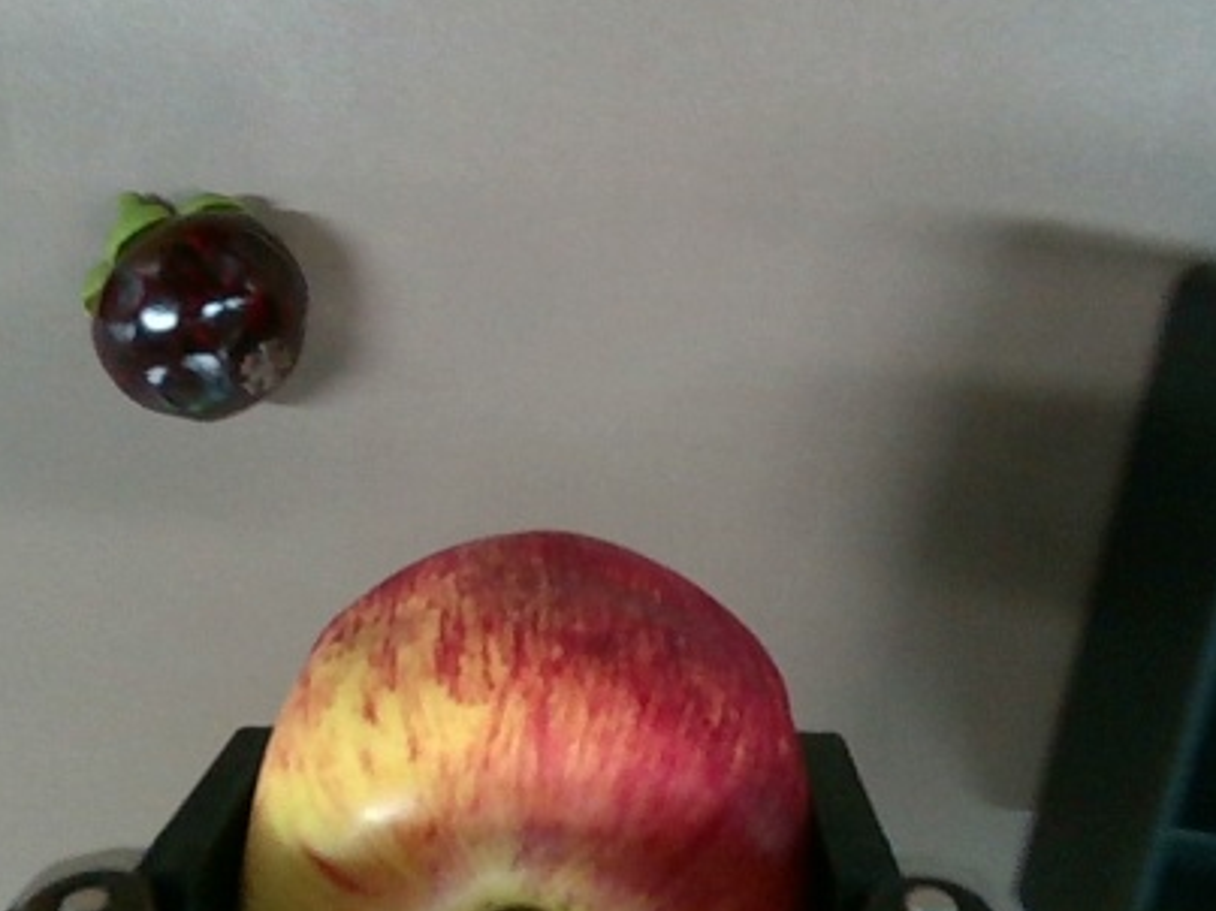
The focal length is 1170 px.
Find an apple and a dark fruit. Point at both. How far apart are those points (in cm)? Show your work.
Apple: at (529, 834), depth ≈ 12.0 cm
Dark fruit: at (194, 303), depth ≈ 31.5 cm
Difference in the image plane ≈ 12.3 cm
Depth difference = 31.5 - 12.0 = 19.5 cm
Straight-line distance = √(difference in the image plane² + depth difference²) = √(12.3² + 19.5²) = 23.1 cm
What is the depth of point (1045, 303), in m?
0.353
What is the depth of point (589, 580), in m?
0.147
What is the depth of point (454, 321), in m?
0.364
